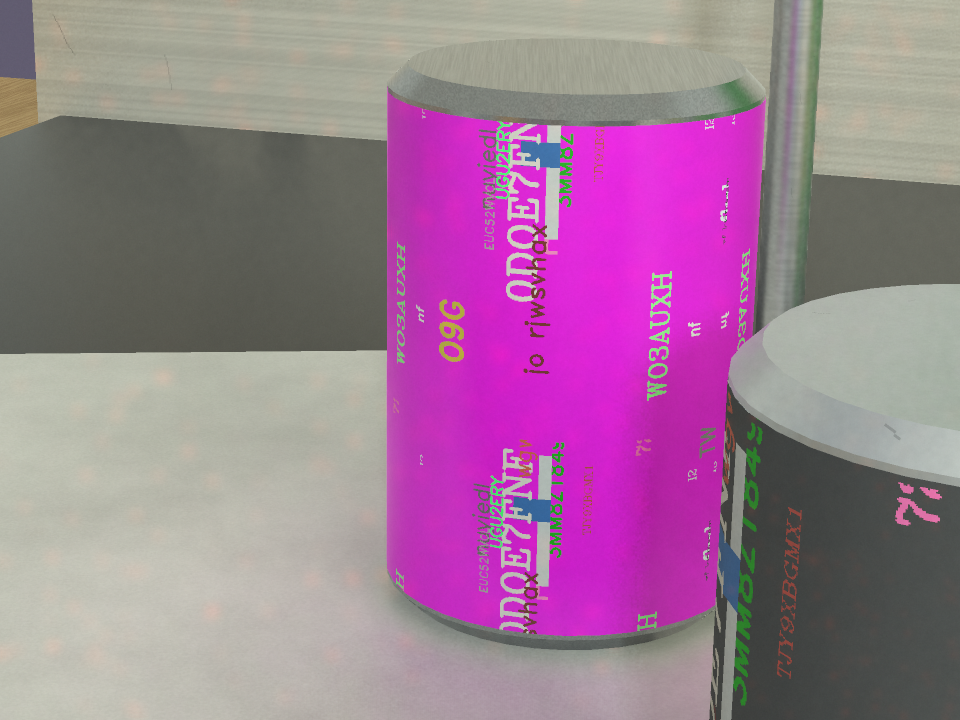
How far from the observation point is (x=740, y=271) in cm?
39.7

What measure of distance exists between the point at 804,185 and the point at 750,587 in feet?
1.119

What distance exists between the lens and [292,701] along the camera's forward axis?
38.3 cm

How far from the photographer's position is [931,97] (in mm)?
848

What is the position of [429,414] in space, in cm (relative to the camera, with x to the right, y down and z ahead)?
(-1.0, 1.1, 40.0)

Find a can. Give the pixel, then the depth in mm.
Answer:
[565,332], 382 mm

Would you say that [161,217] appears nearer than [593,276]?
No

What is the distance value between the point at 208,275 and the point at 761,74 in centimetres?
28.1

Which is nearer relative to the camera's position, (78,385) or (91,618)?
(91,618)

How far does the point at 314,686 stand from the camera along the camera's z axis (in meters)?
0.389

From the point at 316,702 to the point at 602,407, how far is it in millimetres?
76

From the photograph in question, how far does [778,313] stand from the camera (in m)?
0.591

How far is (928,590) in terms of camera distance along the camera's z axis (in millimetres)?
232

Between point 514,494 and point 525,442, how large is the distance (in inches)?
0.43

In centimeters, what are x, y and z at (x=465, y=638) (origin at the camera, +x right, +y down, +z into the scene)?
(-0.3, 5.5, 41.0)

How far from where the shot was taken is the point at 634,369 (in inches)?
15.18

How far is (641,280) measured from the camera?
14.98 inches

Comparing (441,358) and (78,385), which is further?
(78,385)
